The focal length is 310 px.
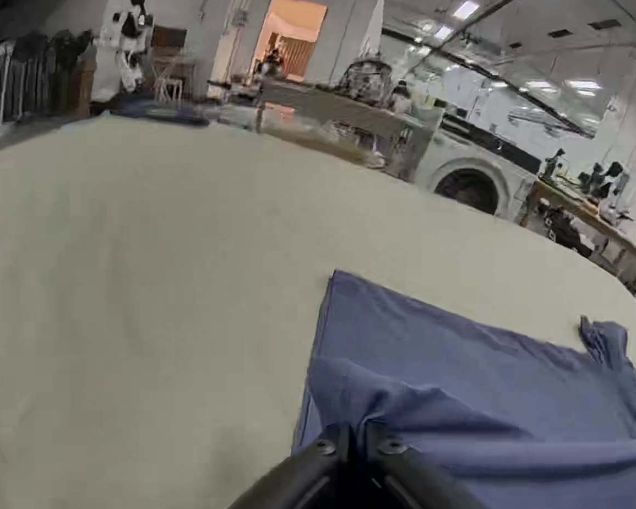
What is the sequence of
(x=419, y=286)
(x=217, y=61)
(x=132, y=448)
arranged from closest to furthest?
(x=132, y=448) < (x=419, y=286) < (x=217, y=61)

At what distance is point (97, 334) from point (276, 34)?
22.094ft

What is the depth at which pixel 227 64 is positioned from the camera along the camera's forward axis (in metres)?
5.286

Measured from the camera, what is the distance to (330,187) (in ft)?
2.175

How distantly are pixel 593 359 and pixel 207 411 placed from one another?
558 mm

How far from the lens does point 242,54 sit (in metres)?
5.333

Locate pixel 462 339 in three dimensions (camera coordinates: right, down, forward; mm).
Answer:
(167, 97, 328)

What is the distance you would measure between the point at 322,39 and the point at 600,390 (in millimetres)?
6514

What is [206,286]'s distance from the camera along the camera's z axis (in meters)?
0.295

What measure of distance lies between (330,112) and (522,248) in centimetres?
109.9

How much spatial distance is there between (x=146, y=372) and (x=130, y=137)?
0.614 meters

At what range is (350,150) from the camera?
6.021 ft

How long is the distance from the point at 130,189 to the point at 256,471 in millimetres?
417

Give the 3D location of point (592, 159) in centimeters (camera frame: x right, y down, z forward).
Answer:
(566.3, -221.9, 472.1)

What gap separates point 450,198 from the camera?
1472mm

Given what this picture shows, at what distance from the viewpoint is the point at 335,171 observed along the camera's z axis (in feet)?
2.635

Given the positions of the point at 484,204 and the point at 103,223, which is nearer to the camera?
the point at 103,223

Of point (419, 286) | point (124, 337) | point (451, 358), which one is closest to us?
point (124, 337)

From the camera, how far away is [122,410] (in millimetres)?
167

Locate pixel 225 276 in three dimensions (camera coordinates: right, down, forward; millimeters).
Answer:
(-96, 21, 316)

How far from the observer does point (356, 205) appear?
0.616m

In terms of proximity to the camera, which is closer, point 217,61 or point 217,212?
point 217,212

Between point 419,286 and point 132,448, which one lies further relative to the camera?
point 419,286
